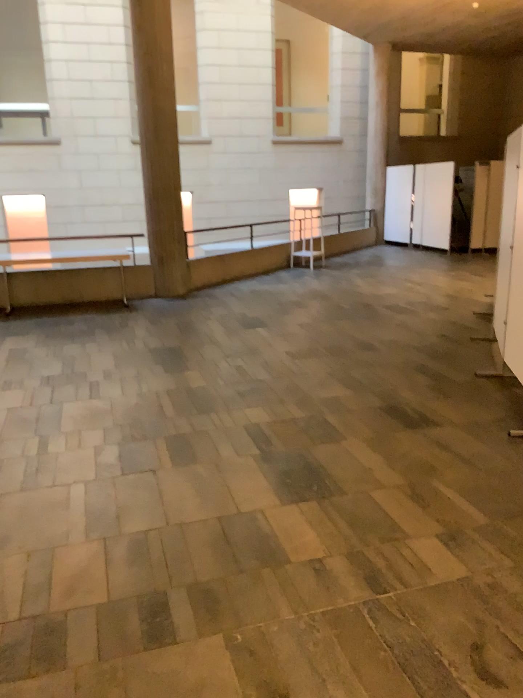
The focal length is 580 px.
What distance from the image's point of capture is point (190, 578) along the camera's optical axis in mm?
2367

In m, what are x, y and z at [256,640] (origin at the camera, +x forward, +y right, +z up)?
(2.02, -0.01, -1.04)

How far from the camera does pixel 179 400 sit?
14.1 ft

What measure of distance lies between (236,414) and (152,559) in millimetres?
1619

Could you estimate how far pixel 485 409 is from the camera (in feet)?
13.2

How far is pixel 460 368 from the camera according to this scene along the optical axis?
15.9 feet

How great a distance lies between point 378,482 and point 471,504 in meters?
0.47

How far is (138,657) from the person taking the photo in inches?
77.8

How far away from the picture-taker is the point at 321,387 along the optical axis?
4492mm

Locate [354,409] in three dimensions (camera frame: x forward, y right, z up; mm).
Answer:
(4066, 654, -472)

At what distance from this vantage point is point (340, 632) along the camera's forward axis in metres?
2.05

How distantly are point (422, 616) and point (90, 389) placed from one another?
3160mm

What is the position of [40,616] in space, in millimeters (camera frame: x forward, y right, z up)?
(2172, -818, -1024)

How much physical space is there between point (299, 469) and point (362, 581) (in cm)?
99

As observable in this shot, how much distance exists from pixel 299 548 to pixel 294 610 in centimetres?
40

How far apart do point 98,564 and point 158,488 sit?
661 mm

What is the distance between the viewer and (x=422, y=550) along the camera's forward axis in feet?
8.17

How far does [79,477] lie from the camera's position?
322 cm
